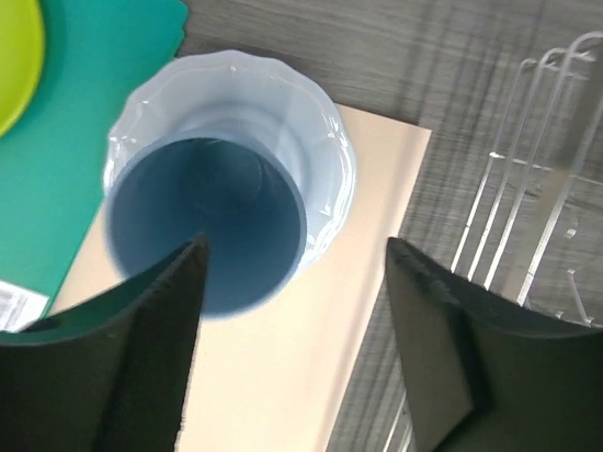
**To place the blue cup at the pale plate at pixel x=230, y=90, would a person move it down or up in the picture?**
up

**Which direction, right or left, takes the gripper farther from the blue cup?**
right

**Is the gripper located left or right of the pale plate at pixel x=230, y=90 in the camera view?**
right

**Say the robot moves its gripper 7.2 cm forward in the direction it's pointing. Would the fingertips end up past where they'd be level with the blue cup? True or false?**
false

